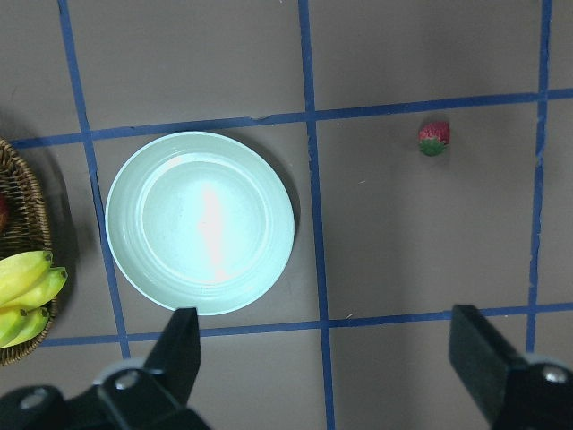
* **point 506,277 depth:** 47.2 centimeters
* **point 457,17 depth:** 41.2 centimeters
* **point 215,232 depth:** 45.7 centimeters
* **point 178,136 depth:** 42.0 centimeters
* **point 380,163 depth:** 44.5 centimeters
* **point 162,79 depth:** 42.9 centimeters
